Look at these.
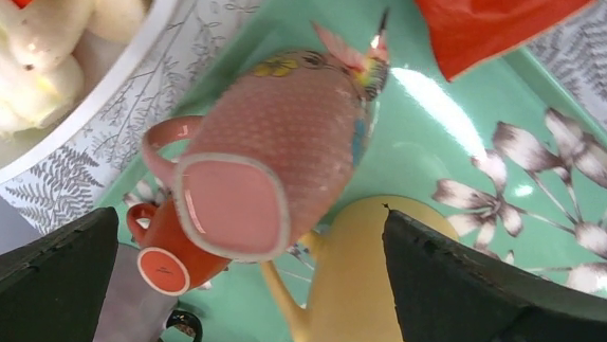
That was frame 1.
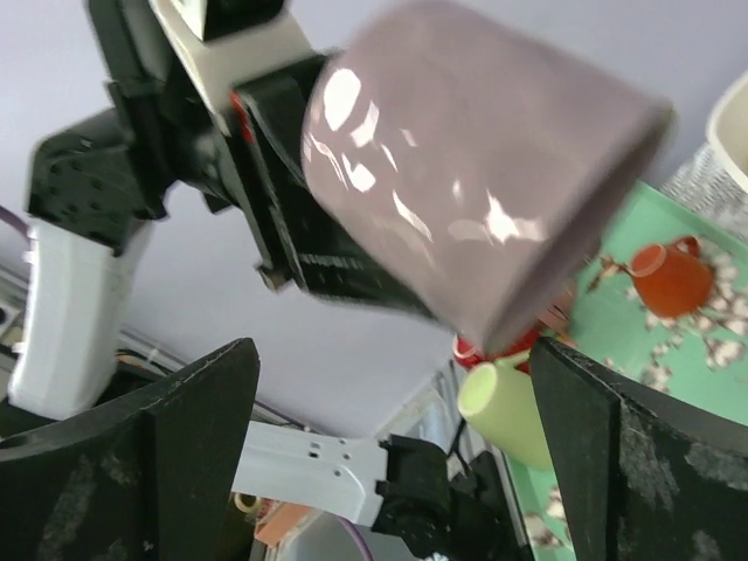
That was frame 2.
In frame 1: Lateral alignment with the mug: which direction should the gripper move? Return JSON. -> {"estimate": "left"}
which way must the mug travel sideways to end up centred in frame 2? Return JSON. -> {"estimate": "left"}
